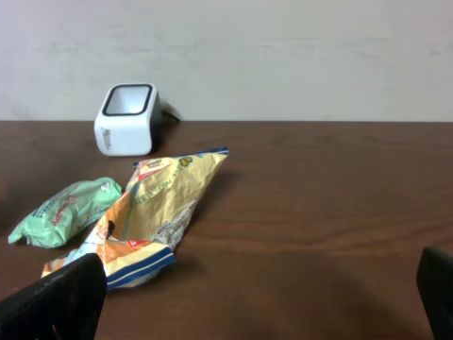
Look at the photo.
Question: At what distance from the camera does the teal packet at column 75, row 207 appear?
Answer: 0.338 meters

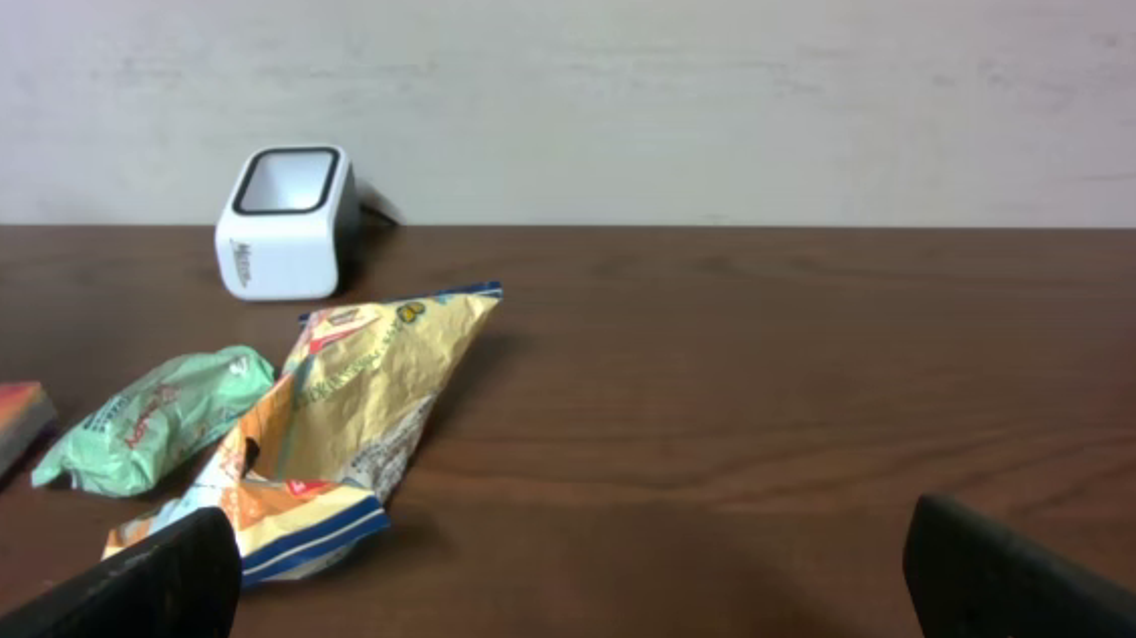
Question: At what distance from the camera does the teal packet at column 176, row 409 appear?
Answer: 0.338 meters

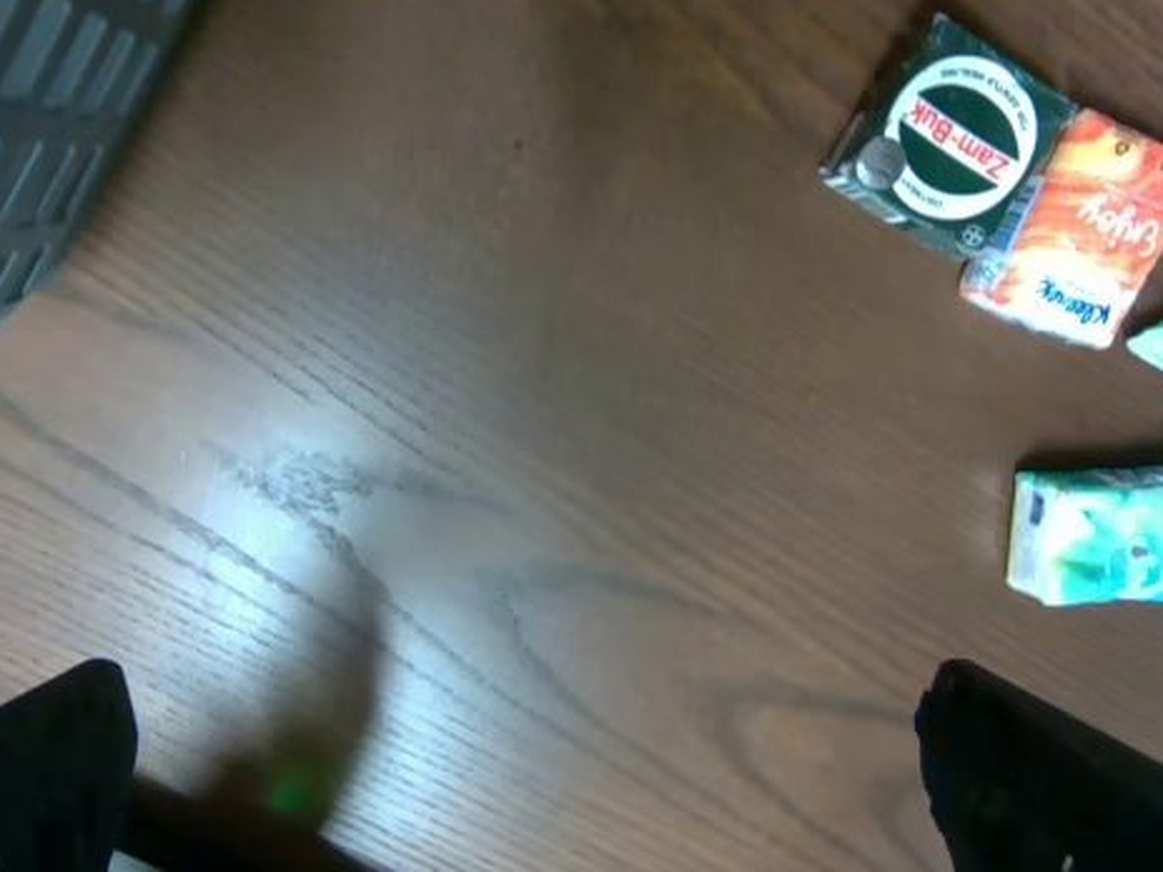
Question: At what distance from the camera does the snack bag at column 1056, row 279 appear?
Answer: 0.294 meters

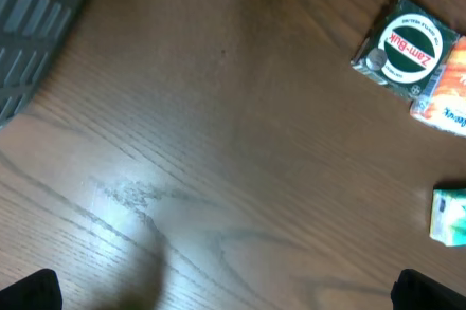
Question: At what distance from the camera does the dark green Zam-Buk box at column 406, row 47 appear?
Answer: 0.286 meters

